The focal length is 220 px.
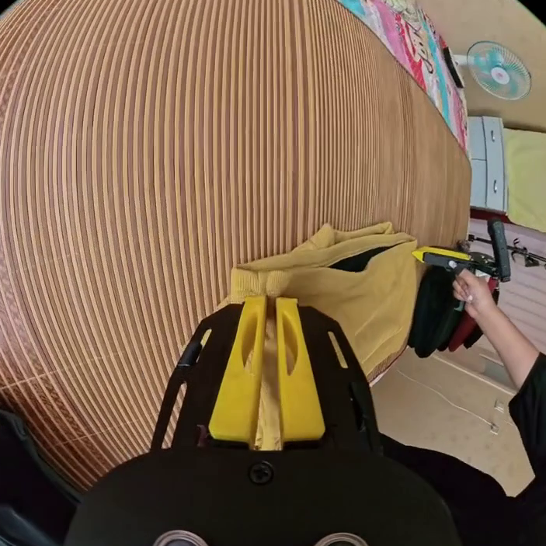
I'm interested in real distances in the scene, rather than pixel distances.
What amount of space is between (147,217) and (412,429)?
1744mm

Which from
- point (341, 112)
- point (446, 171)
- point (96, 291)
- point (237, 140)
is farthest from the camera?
point (446, 171)

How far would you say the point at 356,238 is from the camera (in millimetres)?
295

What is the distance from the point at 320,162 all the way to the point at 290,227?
3.64 inches

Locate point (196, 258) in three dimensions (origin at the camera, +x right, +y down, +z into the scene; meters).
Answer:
(-0.067, -0.014, 0.187)

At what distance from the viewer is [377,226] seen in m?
0.333

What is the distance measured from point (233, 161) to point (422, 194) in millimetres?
529

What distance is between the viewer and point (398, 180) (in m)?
0.385

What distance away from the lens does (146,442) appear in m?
0.181

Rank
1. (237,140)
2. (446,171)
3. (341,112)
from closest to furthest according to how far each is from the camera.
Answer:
(237,140) → (341,112) → (446,171)

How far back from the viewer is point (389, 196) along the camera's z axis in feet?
1.221

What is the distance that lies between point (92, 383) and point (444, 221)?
39.68 inches

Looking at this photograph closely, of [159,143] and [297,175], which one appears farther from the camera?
[297,175]

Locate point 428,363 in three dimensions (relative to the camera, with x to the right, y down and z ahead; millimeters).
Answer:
(1466, 798, 1619)

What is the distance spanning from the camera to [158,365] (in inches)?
7.17

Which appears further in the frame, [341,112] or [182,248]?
[341,112]

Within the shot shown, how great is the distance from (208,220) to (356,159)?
0.781 feet

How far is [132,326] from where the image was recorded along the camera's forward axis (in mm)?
163

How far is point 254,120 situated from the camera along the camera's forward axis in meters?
0.188

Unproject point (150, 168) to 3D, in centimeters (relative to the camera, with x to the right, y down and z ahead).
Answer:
(-9.5, -8.5, 14.7)

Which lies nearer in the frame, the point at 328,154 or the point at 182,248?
the point at 182,248

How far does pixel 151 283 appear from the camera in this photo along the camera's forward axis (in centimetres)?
16.8

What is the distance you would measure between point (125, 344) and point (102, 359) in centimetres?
2.7
